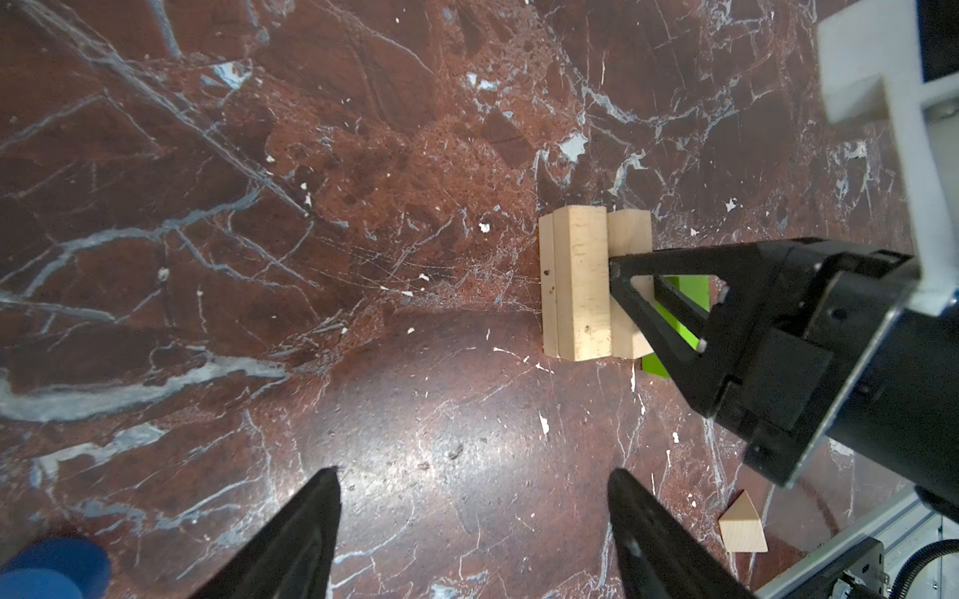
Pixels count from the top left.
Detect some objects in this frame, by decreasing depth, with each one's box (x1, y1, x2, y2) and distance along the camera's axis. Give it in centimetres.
- wooden block: [719, 491, 768, 553], 26.4 cm
- wooden block: [538, 214, 559, 357], 19.0 cm
- wooden block: [552, 206, 612, 361], 17.3 cm

